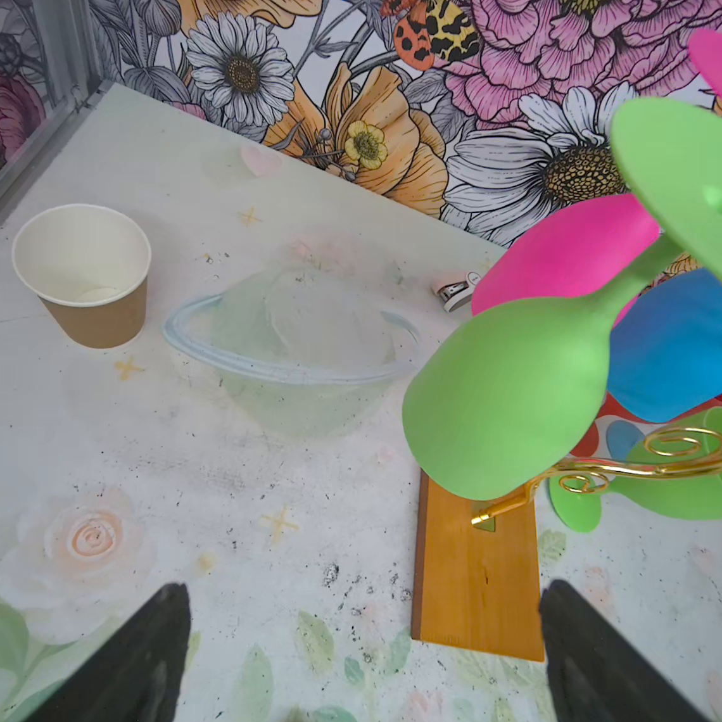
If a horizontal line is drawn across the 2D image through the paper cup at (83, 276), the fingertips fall below it.
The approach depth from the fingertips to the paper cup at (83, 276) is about 30.2 cm.
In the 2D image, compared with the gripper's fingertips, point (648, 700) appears lower.
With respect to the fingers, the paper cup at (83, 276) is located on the left.
